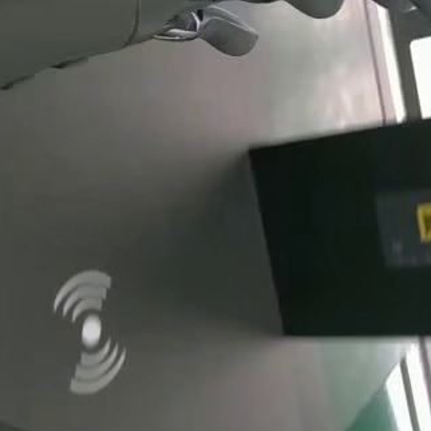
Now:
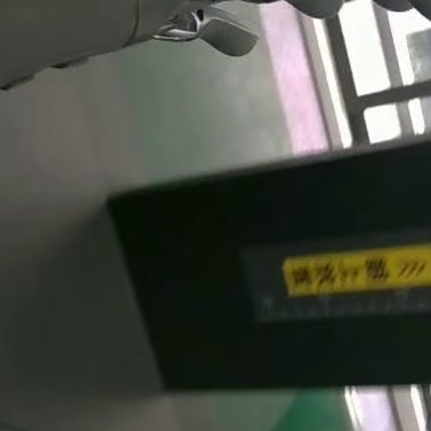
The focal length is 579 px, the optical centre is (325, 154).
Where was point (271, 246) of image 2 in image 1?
[404, 194]
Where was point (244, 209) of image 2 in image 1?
[382, 157]
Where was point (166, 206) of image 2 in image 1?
[304, 156]
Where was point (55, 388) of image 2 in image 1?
[199, 307]
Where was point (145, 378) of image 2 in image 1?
[268, 318]
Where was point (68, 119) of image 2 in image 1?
[220, 72]
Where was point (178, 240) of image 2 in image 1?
[313, 188]
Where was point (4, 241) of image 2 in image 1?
[171, 163]
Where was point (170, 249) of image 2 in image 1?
[304, 197]
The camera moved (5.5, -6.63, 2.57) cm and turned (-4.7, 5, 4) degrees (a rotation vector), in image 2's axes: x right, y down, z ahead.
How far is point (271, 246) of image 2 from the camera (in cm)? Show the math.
Same point in image 1: (404, 194)
Lens distortion: small
With the camera's turn undone = (404, 194) rotated by (4.7, -5, -4) degrees = (354, 143)
Parallax in y = 143 - 246 = -103 px
Pixels from centre = 143 - 154 = -11 px
Depth = (focal length · move down - pixels from centre · move ahead) / parallax = (579 · (-6.63) - (-11) · 2.57) / (-103) = (-3838.77 - (-28.27)) / (-103) = -3810.5 / (-103) = 37.0 cm
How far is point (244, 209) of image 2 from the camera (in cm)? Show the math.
Same point in image 1: (382, 157)
Lens distortion: small
With the camera's turn undone = (382, 157) rotated by (4.7, -5, -4) degrees = (330, 107)
Parallax in y = 107 - 209 = -102 px
Pixels from centre = 107 - 154 = -47 px
Depth = (focal length · move down - pixels from centre · move ahead) / parallax = (579 · (-6.63) - (-47) · 2.57) / (-102) = (-3838.77 - (-120.79)) / (-102) = -3717.98 / (-102) = 36.5 cm
